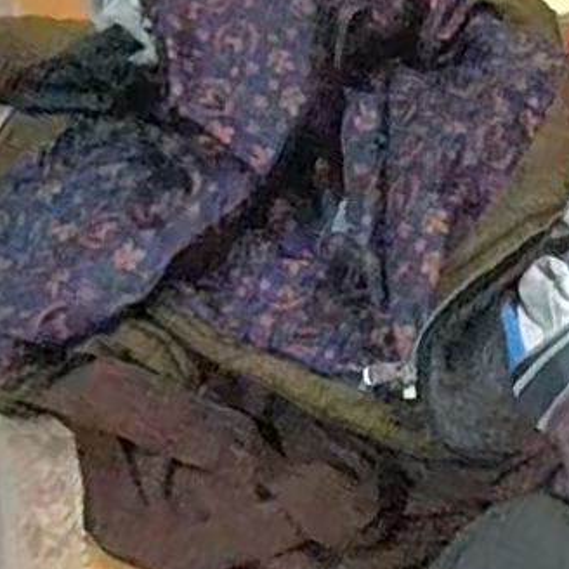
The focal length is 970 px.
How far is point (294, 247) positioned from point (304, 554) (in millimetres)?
264

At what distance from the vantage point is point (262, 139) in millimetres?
822

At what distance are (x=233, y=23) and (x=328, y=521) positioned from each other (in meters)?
0.426

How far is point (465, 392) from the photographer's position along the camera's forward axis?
0.578m

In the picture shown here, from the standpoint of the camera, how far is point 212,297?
32.49 inches

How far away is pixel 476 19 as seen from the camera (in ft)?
2.963

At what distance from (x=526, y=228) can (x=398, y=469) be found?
19.1 centimetres

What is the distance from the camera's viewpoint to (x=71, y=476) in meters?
0.807

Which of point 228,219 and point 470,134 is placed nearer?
point 470,134

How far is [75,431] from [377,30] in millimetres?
429

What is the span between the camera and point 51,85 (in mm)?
1038

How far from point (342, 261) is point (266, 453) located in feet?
0.539

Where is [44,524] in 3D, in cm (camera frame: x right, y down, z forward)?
(-17.5, 17.5, 79.6)

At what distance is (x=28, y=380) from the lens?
828 millimetres

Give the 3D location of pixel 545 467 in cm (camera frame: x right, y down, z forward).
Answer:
(16.8, 11.7, 62.6)

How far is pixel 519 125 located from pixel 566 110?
0.056 metres

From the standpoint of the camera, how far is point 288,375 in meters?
0.753

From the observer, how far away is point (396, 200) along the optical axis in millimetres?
728

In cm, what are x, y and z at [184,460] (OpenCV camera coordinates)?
(-7.1, 12.9, 77.2)
